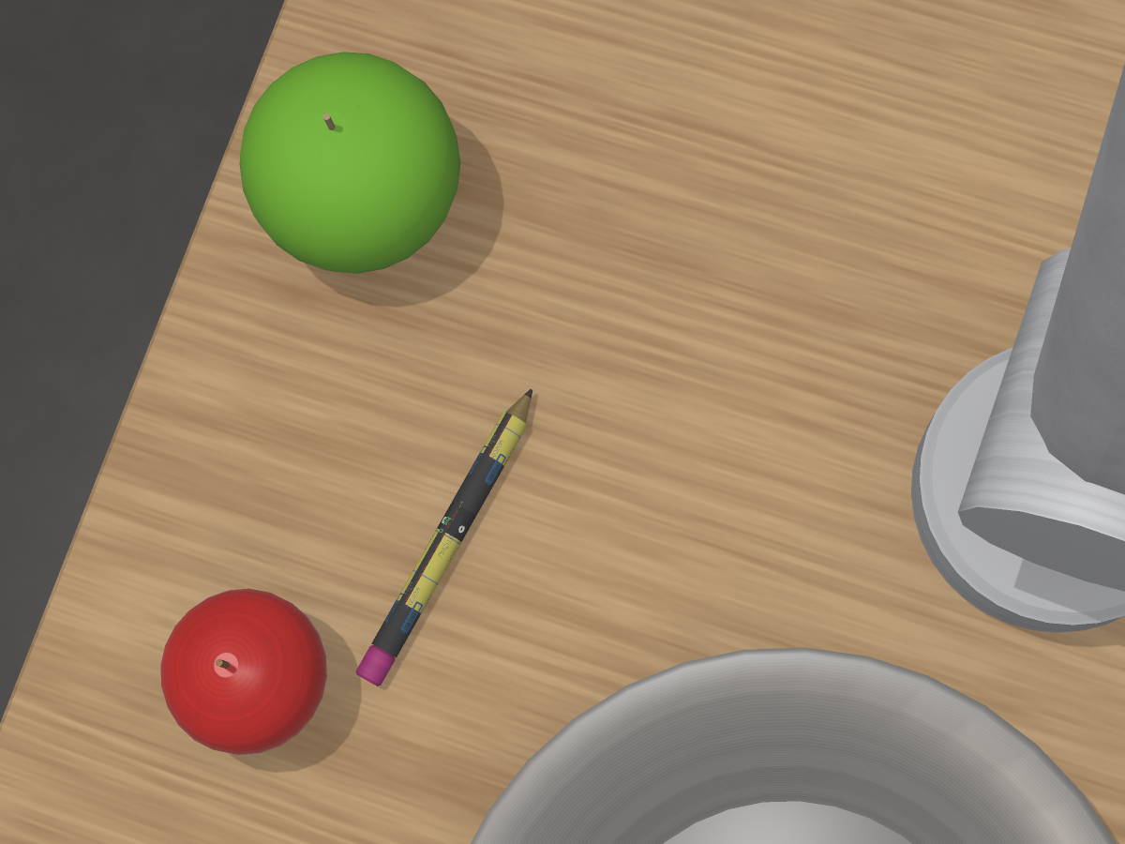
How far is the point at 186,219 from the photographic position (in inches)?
67.71

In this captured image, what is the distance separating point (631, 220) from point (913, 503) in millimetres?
156

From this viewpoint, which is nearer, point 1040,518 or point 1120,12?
point 1040,518

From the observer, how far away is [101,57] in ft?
5.773

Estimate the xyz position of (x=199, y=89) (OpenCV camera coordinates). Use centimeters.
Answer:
(-33.8, -30.9, 174.6)

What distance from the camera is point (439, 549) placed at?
27.73 inches

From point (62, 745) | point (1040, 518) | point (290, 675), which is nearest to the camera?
point (1040, 518)

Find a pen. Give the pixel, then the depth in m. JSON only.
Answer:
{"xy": [444, 542], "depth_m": 0.705}

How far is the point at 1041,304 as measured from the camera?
58.1cm

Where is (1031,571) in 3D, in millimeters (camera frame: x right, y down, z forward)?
(166, 53, 664)

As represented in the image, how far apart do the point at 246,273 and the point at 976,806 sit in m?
0.344

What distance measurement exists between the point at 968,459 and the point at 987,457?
0.331 feet

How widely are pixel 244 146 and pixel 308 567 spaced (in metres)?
0.161

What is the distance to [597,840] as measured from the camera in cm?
67.9

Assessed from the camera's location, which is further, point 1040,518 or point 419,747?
point 419,747

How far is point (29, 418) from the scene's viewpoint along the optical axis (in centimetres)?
169.0

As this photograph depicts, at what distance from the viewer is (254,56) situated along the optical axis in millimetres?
1749

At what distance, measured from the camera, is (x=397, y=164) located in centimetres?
67.5
